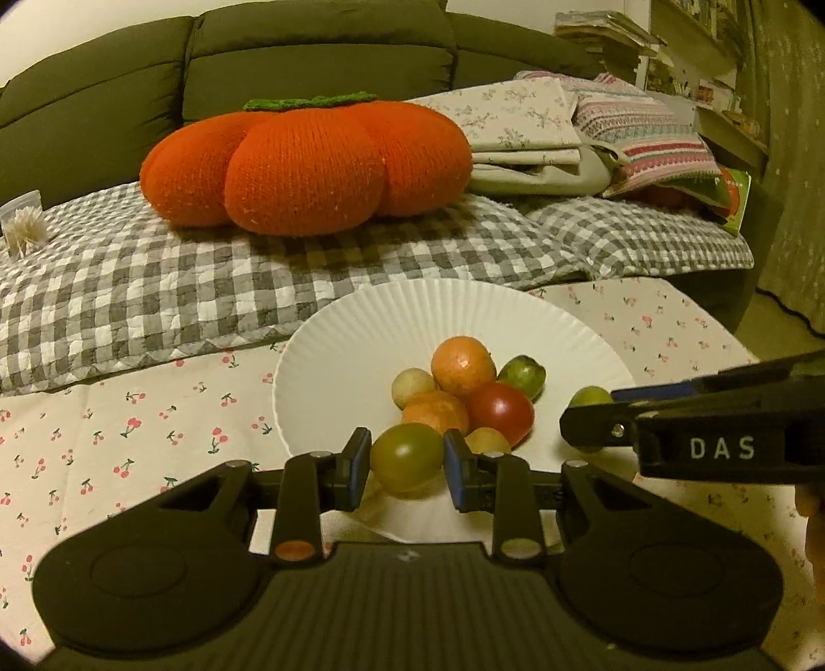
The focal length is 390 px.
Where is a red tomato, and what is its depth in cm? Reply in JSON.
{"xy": [501, 417], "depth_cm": 19.5}
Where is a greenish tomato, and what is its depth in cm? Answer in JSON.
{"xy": [406, 457], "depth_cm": 14.4}
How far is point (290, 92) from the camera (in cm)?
61.1
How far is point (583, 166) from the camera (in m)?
0.48
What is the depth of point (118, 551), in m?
0.05
